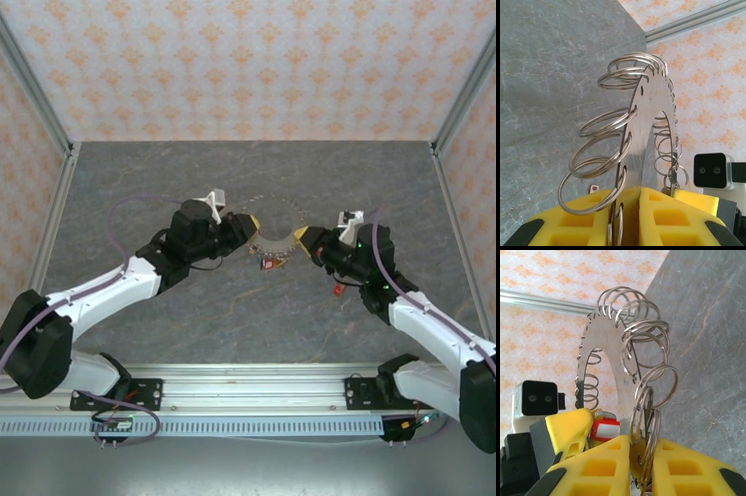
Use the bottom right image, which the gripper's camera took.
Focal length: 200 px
**How much approach distance remains between the fingertips and the red-tagged key at <604, 429>?**
About 6.3 cm.

**Do we move right or left to line up with the red-tagged key at <604, 429>?**
Left.

